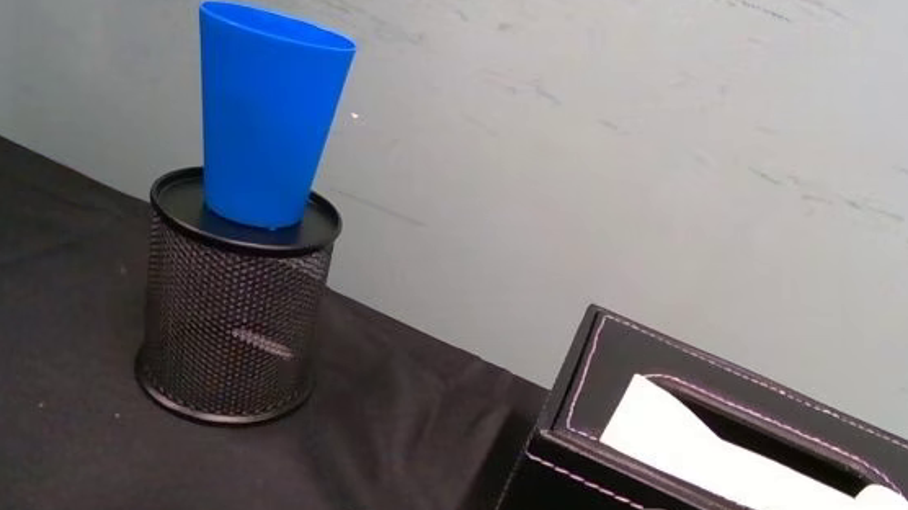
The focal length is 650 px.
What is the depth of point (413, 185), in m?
0.721
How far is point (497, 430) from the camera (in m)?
0.362
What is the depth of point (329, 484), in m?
0.293
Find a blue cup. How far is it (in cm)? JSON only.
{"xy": [273, 67], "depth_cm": 24.0}
